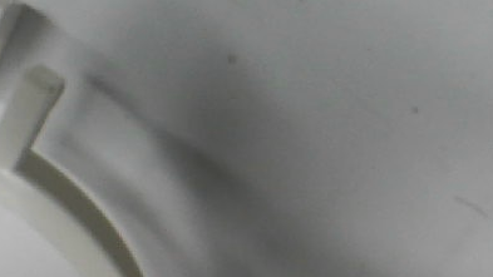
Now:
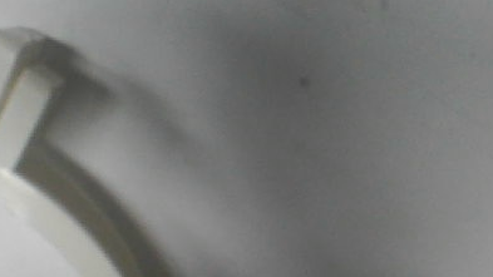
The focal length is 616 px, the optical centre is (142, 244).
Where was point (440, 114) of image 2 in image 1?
[341, 98]
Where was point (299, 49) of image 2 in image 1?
[230, 30]
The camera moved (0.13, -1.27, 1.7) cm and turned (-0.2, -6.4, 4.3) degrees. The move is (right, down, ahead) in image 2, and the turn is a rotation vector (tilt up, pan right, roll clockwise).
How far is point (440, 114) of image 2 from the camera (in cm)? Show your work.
In image 1: (341, 98)
Lens distortion: small
Corrected for the turn = (341, 98) rotated by (0.2, 6.4, -4.3) degrees = (408, 72)
Parallax in y = 72 - 114 = -42 px
Pixels from centre = 72 - 244 = -172 px
Depth = (focal length × move down - pixels from centre × move ahead) / parallax = (616 × (-1.27) - (-172) × 1.7) / (-42) = (-782.32 - (-292.4)) / (-42) = -489.92 / (-42) = 11.7 cm
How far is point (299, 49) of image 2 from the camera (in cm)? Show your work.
In image 1: (230, 30)
Lens distortion: small
Corrected for the turn = (230, 30) rotated by (0.2, 6.4, -4.3) degrees = (285, 14)
Parallax in y = 14 - 49 = -35 px
Pixels from centre = 14 - 244 = -230 px
Depth = (focal length × move down - pixels from centre × move ahead) / parallax = (616 × (-1.27) - (-230) × 1.7) / (-35) = (-782.32 - (-391)) / (-35) = -391.32 / (-35) = 11.2 cm
